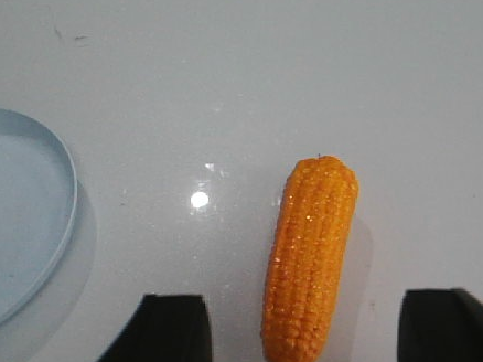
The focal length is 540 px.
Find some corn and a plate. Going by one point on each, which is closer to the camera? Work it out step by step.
Corn: at (321, 189), depth ≈ 32.4 cm
Plate: at (10, 181), depth ≈ 38.6 cm
Comparison: 32.4 < 38.6
Closer: corn
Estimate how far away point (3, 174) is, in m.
0.389
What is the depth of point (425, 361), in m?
0.095
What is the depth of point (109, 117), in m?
0.416
